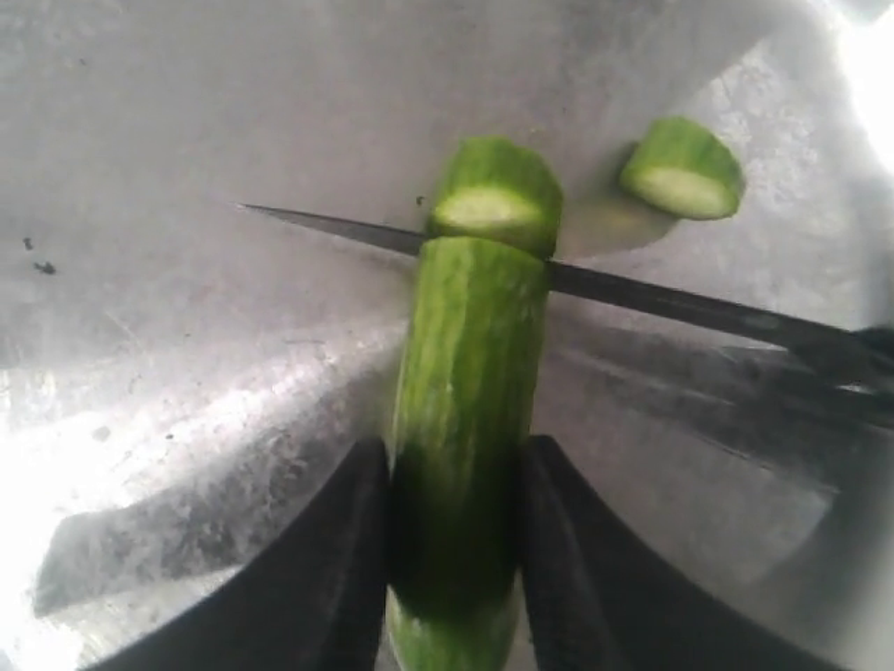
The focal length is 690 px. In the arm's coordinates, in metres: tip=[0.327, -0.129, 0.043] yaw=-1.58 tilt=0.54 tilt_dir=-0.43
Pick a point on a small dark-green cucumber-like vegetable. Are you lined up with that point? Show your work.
Small dark-green cucumber-like vegetable: at (468, 421)
Going straight down, the gripper lands at: (454, 488)
Gap right in the image: about -0.002 m
Gap up in the image: about 0.012 m
Image right, in the arm's axes = (cos(yaw), sin(yaw)) = (cos(-1.58), sin(-1.58)) = (-0.009, -1.000)
Image up, in the arm's axes = (-sin(yaw), cos(yaw)) = (1.000, -0.009)
Move = gap right * image right + gap up * image up = -0.002 * (-0.009, -1.000) + 0.012 * (1.000, -0.009) = (0.012, 0.002) m
Target = tip + move = (0.327, -0.129) + (0.012, 0.002) = (0.339, -0.127) m
Distance to move = sqrt(0.012^2 + 0.002^2) = 0.012 m
Lined up (within 0.02 m)? 0.012 < 0.02, so yes
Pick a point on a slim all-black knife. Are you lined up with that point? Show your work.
Slim all-black knife: at (643, 297)
Going straight down, the gripper lands at: (454, 488)
Gap right in the image: about 0.047 m
Gap up in the image: about 0.037 m
Image right, in the arm's axes = (cos(yaw), sin(yaw)) = (cos(-1.58), sin(-1.58)) = (-0.009, -1.000)
Image up, in the arm's axes = (-sin(yaw), cos(yaw)) = (1.000, -0.009)
Move = gap right * image right + gap up * image up = 0.047 * (-0.009, -1.000) + 0.037 * (1.000, -0.009) = (0.037, -0.047) m
Target = tip + move = (0.327, -0.129) + (0.037, -0.047) = (0.364, -0.176) m
Distance to move = sqrt(0.037^2 + (-0.047)^2) = 0.060 m
Lined up (within 0.02 m)? 0.060 >= 0.02, so no
